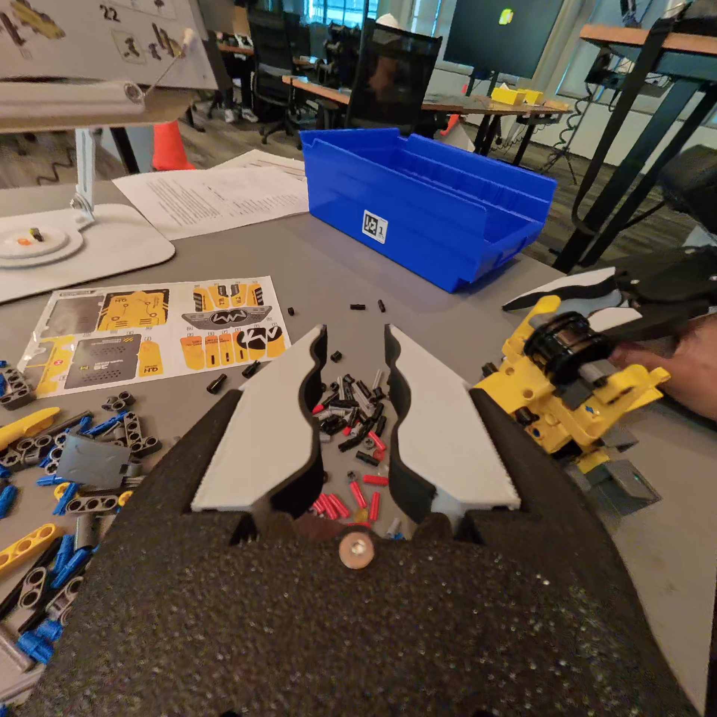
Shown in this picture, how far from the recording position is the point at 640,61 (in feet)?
3.174

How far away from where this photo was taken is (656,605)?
16.6 cm

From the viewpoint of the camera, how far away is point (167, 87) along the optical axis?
0.883ft

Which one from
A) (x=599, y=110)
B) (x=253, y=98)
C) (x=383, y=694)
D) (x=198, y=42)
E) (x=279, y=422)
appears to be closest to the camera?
(x=383, y=694)

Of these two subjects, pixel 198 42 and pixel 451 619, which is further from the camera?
pixel 198 42

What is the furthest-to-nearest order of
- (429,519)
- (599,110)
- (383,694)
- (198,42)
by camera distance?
1. (599,110)
2. (198,42)
3. (429,519)
4. (383,694)

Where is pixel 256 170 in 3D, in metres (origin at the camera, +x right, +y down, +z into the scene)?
(-0.192, -0.355, 0.567)

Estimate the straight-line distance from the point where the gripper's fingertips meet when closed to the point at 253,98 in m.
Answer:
4.962

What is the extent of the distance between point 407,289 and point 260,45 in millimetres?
4048

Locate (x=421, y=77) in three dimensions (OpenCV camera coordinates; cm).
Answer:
(34.8, -155.6, 166.6)

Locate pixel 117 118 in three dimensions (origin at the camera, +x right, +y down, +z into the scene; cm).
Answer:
(-19.6, -19.5, 24.4)

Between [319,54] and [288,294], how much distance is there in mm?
4935

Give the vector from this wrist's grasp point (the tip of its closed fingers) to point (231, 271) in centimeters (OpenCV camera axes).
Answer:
(-14.1, -8.2, 18.0)

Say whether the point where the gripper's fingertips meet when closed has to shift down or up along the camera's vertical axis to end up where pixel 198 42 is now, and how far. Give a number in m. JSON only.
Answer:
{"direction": "up", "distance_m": 0.280}

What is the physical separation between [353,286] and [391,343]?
0.235 m

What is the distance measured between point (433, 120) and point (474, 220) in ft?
8.887

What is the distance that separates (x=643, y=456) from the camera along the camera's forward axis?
236 mm

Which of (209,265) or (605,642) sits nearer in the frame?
(605,642)

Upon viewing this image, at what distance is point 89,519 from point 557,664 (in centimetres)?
20.4

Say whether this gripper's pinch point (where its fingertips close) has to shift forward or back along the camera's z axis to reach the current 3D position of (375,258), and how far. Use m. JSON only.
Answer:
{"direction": "forward", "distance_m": 0.246}

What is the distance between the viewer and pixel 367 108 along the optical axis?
66.57 inches

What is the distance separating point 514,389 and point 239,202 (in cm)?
46.9

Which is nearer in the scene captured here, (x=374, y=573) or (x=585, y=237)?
(x=374, y=573)

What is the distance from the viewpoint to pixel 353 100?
1627 millimetres

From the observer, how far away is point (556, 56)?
485.3cm

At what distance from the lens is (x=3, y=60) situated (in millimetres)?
188

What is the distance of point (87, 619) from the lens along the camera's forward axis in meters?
0.047
